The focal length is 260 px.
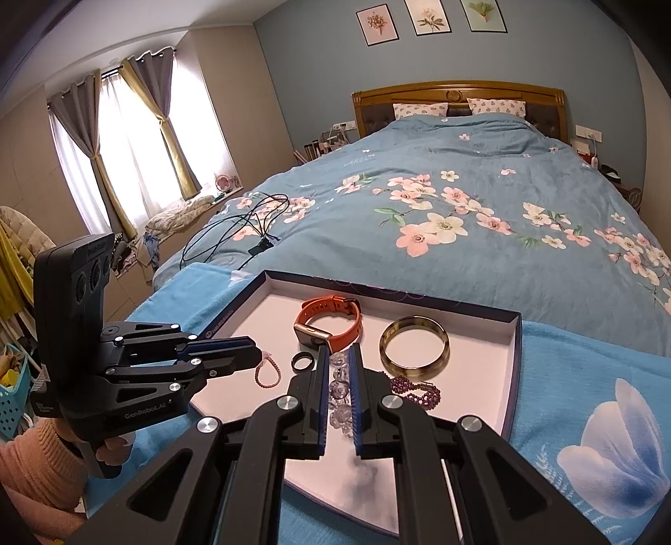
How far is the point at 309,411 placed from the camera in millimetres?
79

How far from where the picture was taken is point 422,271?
1.322 feet

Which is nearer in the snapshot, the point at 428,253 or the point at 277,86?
the point at 428,253

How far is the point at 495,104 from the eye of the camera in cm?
114.9

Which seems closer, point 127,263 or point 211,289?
point 211,289

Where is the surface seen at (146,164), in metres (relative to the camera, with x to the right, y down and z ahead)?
(-1.779, -1.181, 1.699)

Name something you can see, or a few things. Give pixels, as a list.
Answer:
- pink bracelet (267, 373)

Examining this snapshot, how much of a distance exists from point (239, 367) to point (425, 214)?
462 mm

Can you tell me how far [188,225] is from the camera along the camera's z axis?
1.90 metres

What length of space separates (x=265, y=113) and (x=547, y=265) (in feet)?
9.34

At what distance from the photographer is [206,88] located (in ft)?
5.22

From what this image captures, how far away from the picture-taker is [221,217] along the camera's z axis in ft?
3.25

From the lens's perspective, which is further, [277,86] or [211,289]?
[277,86]

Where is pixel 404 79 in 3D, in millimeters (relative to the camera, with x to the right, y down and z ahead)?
(559, -1748, 1541)

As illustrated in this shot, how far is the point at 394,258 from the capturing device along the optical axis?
1.429ft

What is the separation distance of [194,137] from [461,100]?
7.933 ft

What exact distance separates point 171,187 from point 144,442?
2588mm

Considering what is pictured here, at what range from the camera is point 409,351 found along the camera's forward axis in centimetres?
21.7
